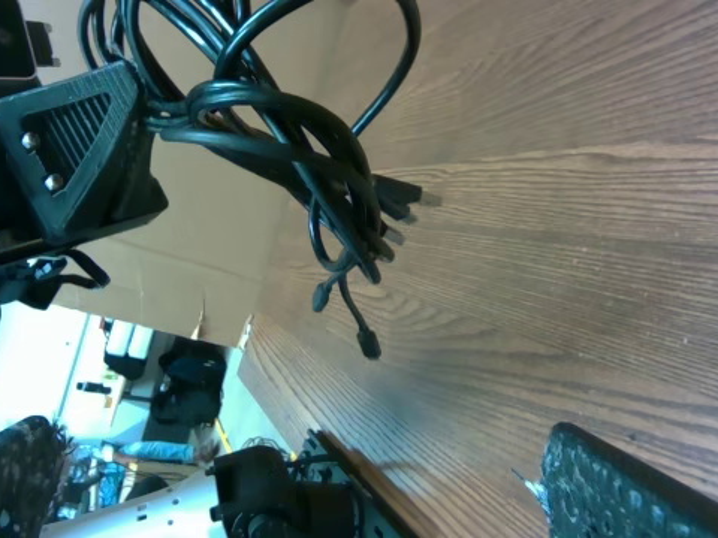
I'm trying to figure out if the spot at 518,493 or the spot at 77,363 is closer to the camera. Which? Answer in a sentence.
The spot at 518,493 is nearer.
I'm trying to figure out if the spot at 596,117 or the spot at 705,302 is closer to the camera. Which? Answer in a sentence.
The spot at 705,302 is nearer.
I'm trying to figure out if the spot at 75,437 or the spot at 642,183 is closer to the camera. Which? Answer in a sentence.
The spot at 642,183 is nearer.
